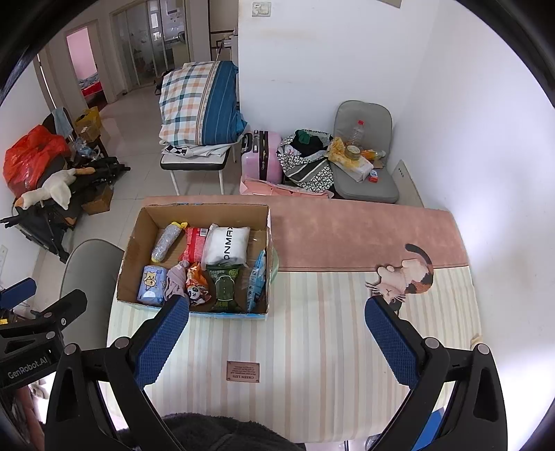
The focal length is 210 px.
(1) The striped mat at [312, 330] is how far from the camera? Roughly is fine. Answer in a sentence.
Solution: The striped mat at [312, 330] sits about 18 in away.
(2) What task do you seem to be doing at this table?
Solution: packing or unpacking a box
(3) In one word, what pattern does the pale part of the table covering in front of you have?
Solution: striped
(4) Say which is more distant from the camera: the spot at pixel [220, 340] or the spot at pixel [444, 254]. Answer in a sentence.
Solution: The spot at pixel [444, 254] sits farther back.
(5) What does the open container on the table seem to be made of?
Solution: cardboard
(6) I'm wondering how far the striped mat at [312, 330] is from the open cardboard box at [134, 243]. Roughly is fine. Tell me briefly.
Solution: approx 19 in
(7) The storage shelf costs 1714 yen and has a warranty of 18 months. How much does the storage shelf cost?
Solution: 1714 yen
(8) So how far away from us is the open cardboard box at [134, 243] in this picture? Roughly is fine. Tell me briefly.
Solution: 17 in or so.
